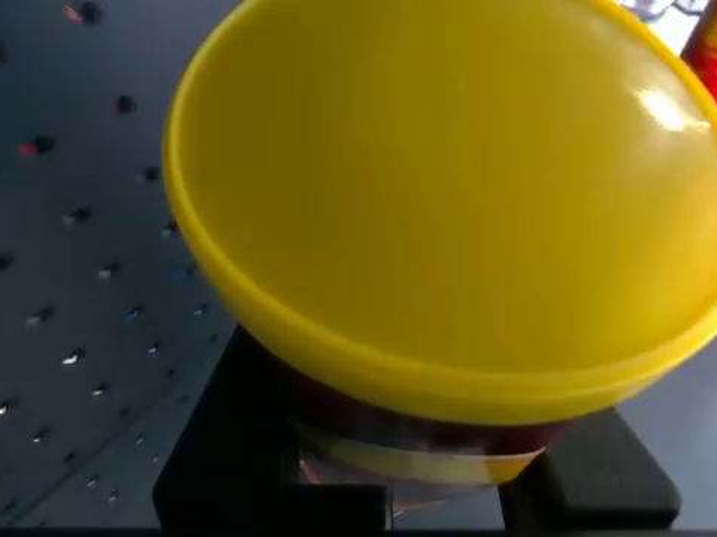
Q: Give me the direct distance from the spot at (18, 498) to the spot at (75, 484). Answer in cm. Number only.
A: 2.4
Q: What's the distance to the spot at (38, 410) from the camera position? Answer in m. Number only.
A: 0.171
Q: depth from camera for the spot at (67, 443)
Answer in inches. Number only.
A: 7.4
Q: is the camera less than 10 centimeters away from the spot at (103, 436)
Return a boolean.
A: false
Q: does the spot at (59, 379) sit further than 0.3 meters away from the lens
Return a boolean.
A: false
